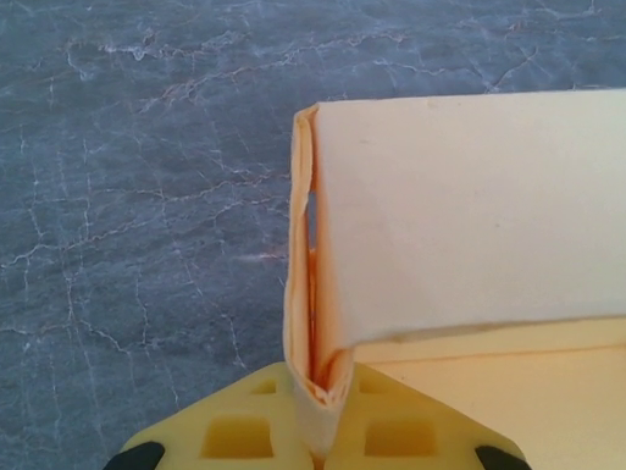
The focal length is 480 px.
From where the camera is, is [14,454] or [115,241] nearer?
[14,454]

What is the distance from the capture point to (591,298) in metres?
0.065

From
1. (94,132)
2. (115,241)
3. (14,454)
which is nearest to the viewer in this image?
(14,454)

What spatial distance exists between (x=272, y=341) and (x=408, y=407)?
0.294ft

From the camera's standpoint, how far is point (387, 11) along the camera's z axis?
0.249 meters

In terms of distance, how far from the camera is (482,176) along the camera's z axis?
7.4 cm

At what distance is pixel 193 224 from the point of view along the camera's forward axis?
0.177 meters

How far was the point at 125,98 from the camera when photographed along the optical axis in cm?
20.2

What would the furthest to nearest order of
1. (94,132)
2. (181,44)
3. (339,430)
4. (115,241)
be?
(181,44) > (94,132) > (115,241) > (339,430)

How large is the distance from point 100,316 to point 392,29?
0.191 meters

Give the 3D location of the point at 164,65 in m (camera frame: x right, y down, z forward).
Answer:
(-0.067, -0.077, 0.213)

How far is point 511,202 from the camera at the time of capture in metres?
0.072

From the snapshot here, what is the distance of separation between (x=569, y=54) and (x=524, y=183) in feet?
0.721

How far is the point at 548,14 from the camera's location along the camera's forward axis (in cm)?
26.3

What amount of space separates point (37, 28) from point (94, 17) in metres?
0.026

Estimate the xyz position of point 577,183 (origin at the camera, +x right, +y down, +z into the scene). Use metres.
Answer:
(0.041, -0.008, 0.074)

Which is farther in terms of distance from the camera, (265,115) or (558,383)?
(265,115)

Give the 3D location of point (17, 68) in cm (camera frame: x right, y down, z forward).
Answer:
(-12.8, -7.2, 20.4)

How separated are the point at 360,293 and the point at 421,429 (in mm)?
23

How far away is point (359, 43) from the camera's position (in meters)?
0.234

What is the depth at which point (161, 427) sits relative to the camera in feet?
0.225

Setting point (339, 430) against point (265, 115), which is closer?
point (339, 430)
